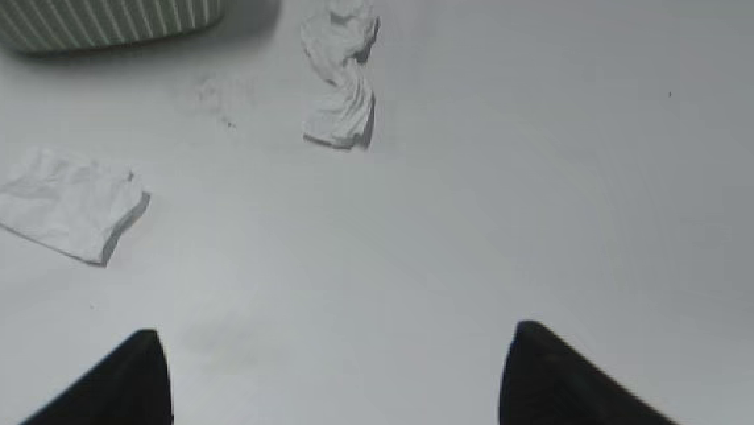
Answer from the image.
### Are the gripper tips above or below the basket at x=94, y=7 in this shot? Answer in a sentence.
The gripper tips appear below the basket at x=94, y=7 in the shot.

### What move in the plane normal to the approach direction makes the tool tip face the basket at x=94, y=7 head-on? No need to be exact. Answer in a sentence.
Pointing the fingers straight at the basket calls for a shift of 154 millimetres left and 38 millimetres up.

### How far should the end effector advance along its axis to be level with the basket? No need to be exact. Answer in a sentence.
Along the gripper's pointing direction, the basket lies ahead of the fingertips by 358 millimetres.

